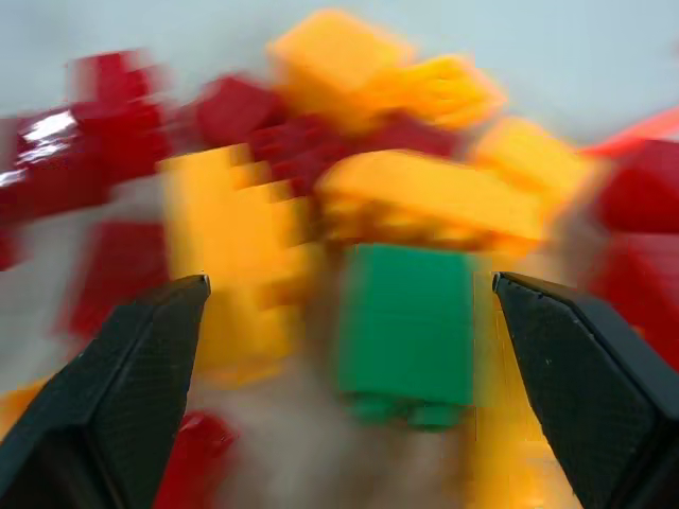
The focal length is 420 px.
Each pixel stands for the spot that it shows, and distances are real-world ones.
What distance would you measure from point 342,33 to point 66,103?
0.118 metres

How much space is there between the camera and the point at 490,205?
4.67 inches

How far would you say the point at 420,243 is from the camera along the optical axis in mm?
126

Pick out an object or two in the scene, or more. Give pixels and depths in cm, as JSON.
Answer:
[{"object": "green block", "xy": [410, 325], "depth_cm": 10.4}]

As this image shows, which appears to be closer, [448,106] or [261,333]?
[261,333]

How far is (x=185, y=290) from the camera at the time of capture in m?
0.087

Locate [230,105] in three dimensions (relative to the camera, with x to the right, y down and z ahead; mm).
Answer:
(-38, -55, 155)

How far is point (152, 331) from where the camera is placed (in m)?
0.070

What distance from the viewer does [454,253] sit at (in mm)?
115

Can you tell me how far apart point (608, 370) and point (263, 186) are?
0.094m

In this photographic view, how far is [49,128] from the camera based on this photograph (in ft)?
0.459

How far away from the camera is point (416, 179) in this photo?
121 mm

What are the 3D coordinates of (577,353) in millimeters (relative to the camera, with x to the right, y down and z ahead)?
(41, 17, 70)

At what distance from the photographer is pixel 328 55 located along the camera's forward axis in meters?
0.149

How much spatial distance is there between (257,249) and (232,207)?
0.015m

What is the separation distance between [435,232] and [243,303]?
5.7cm

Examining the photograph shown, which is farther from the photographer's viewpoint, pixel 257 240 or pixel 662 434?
pixel 257 240

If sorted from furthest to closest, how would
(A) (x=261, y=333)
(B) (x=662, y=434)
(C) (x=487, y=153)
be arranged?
(C) (x=487, y=153), (A) (x=261, y=333), (B) (x=662, y=434)
